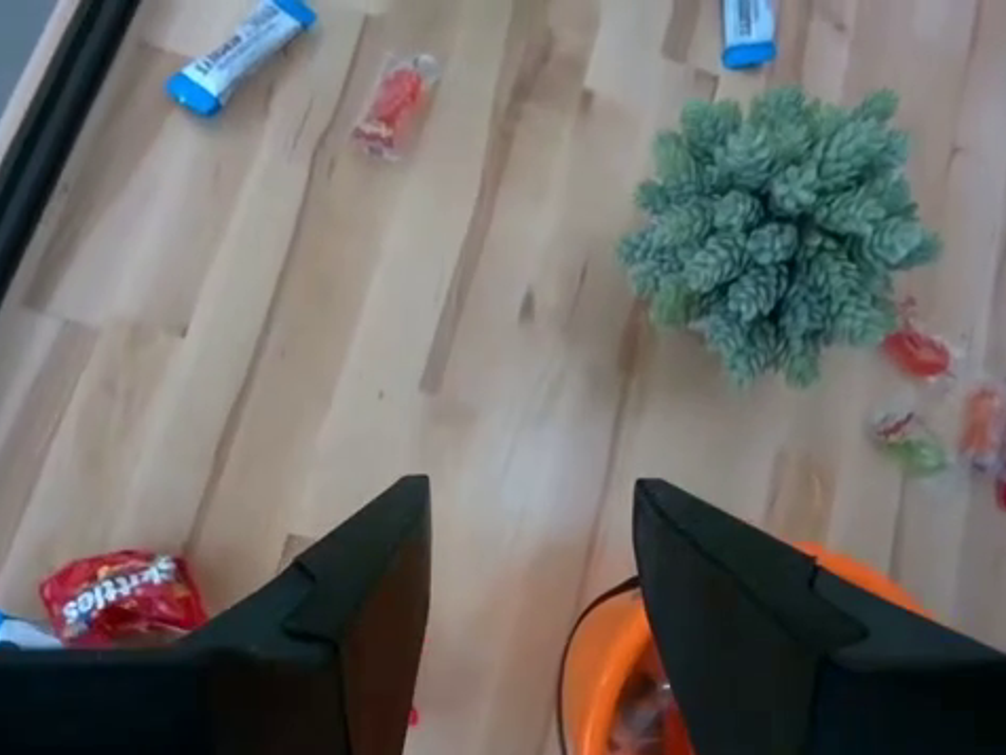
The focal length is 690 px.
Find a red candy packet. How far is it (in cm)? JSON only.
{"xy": [121, 595], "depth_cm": 32.0}
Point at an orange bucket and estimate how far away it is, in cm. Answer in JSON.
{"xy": [609, 646], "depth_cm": 26.5}
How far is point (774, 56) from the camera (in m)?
0.460
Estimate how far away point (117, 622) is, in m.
0.324
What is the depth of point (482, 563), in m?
0.380
